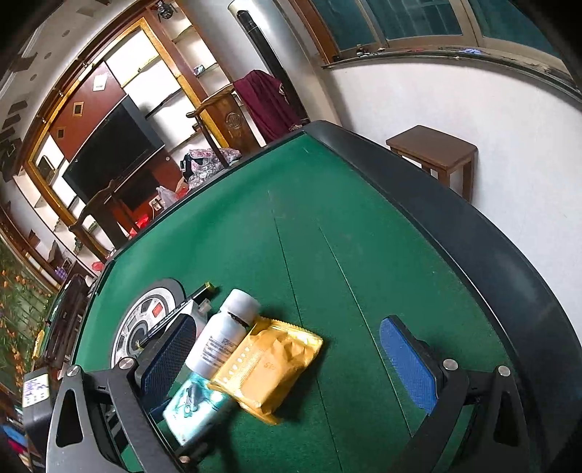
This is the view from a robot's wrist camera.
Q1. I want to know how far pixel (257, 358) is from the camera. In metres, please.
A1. 0.153 metres

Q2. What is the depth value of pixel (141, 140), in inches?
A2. 61.8 inches

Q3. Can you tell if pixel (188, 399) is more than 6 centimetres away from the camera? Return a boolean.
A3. true

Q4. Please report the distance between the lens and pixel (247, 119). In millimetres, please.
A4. 1044 millimetres

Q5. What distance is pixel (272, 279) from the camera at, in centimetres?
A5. 24.1 centimetres

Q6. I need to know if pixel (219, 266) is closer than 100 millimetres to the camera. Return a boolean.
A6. false

